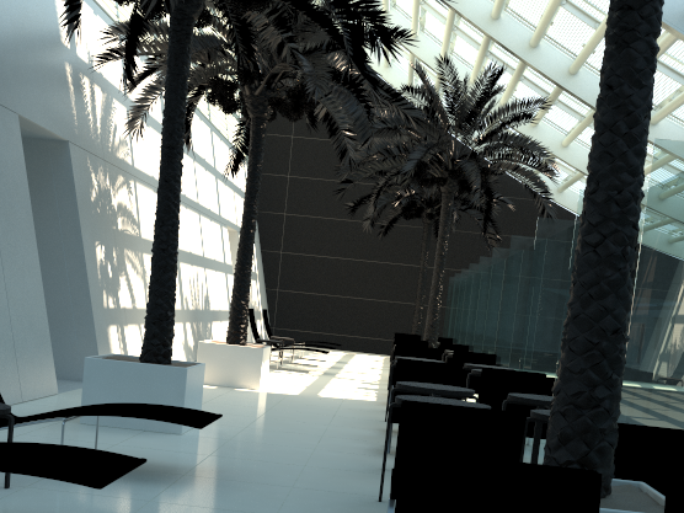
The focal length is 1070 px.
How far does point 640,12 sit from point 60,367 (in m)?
11.3

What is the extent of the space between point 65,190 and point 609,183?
36.3ft

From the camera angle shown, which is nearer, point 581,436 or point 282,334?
point 581,436

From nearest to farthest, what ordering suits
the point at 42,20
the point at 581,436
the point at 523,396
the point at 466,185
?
the point at 581,436
the point at 523,396
the point at 42,20
the point at 466,185

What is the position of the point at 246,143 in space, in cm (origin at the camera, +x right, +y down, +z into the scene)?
(-159, -184, 1839)

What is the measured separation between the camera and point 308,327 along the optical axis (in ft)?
116

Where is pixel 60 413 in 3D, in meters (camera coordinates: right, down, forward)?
(-2.03, 1.13, 7.62)

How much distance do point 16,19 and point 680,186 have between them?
29.5 feet

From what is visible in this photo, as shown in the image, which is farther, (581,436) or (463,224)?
(463,224)

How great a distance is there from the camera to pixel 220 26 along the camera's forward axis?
52.6 feet

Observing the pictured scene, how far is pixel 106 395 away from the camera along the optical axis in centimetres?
1018

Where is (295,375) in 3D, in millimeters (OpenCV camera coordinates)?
(-884, 2273, 20417)

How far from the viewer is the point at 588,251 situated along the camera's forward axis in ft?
16.1

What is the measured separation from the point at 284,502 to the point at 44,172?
8.90 m

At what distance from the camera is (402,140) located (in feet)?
78.3

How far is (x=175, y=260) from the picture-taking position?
10.8 m

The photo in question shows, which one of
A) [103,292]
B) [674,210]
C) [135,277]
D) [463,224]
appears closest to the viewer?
[674,210]

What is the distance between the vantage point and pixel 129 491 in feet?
22.9

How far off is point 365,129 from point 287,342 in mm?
20053

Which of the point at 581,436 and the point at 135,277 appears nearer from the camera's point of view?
the point at 581,436

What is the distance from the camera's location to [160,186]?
10.8m

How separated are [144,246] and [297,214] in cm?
1722

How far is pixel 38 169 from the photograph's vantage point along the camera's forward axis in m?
14.8
